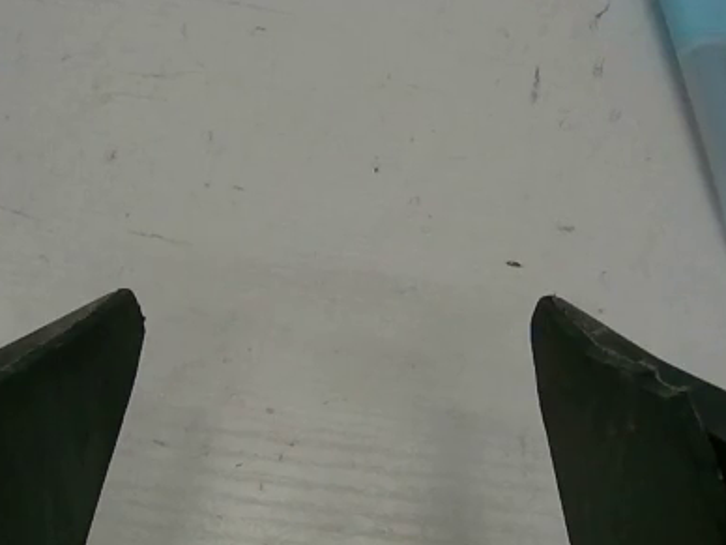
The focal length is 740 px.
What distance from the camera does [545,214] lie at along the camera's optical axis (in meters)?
0.226

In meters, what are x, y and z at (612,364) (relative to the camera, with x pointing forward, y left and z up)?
(0.106, -0.036, -0.013)

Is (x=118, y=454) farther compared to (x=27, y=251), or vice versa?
(x=27, y=251)

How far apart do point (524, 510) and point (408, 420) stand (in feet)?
0.120

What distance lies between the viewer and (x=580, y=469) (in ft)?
0.395

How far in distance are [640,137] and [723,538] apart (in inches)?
7.49

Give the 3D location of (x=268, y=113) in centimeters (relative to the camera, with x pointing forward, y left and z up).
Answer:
(23.6, 3.1, 5.2)

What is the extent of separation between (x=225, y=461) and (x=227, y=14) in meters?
0.153

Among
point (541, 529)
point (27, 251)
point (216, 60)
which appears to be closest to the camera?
point (541, 529)

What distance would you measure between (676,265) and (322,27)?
0.141 m

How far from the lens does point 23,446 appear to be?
102mm

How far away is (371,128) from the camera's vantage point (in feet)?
0.775

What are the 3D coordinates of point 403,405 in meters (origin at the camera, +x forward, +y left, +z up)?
(0.199, -0.011, -0.035)

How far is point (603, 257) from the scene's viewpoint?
0.221 metres

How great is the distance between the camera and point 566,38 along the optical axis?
258 millimetres

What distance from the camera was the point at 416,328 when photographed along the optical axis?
0.682 ft

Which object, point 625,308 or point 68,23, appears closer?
point 625,308

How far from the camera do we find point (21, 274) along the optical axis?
0.683 feet

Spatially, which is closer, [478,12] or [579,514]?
[579,514]

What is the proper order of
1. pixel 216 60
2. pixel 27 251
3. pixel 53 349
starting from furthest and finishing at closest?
pixel 216 60, pixel 27 251, pixel 53 349

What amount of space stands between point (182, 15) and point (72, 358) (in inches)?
6.71

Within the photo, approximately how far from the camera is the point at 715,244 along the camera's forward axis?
0.225 m

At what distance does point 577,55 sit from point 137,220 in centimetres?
16.0
